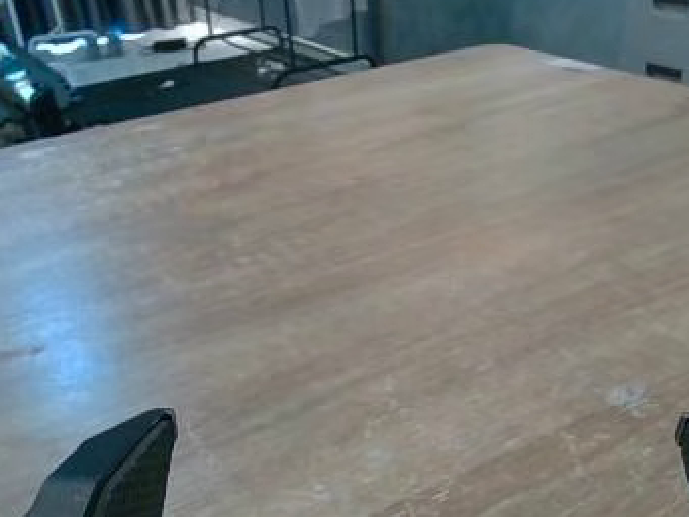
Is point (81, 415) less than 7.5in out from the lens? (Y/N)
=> N
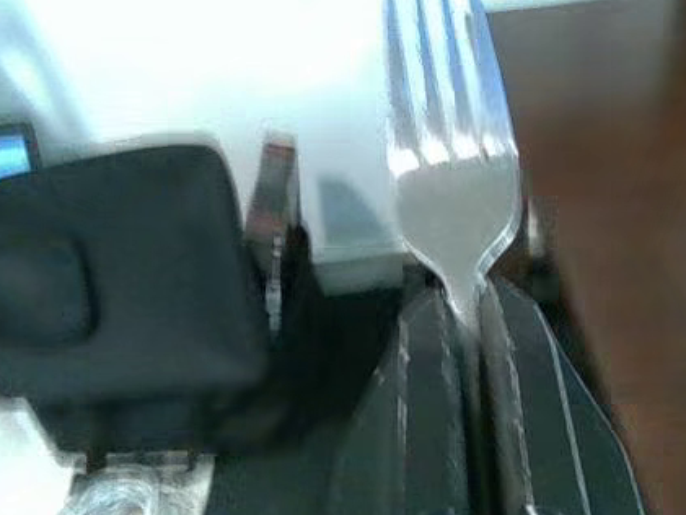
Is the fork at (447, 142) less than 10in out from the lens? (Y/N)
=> Y
